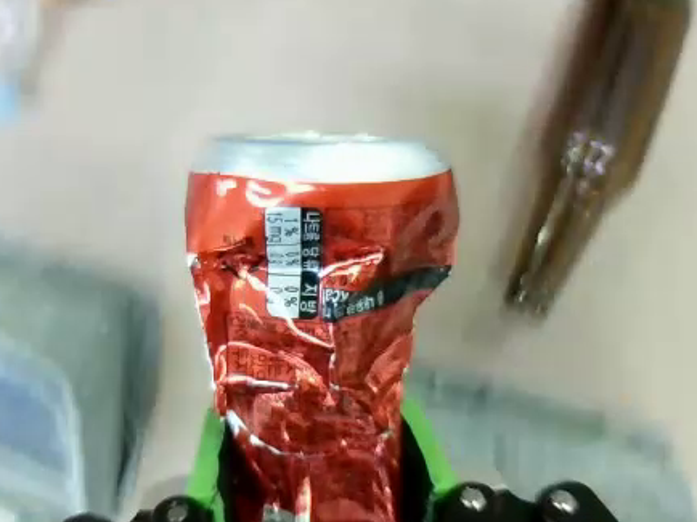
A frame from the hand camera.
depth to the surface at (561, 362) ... 337 mm
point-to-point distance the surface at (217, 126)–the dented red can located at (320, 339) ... 235 mm
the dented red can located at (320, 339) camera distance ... 108 mm
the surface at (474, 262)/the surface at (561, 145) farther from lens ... The surface at (474, 262)
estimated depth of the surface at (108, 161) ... 327 mm
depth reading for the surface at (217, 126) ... 314 mm
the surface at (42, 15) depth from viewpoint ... 297 mm
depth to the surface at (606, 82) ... 247 mm
